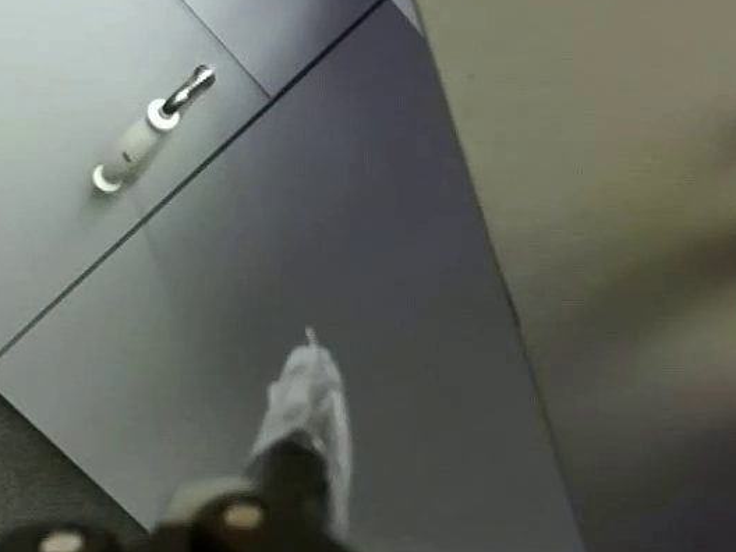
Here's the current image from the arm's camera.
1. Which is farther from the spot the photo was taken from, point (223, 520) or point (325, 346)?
Point (325, 346)
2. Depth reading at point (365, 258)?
Approximately 23.6 inches
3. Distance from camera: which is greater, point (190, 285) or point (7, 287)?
Point (7, 287)
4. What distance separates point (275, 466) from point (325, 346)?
Approximately 21.4 inches
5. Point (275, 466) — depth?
Approximately 5.0 inches
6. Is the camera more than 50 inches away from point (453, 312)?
Nope
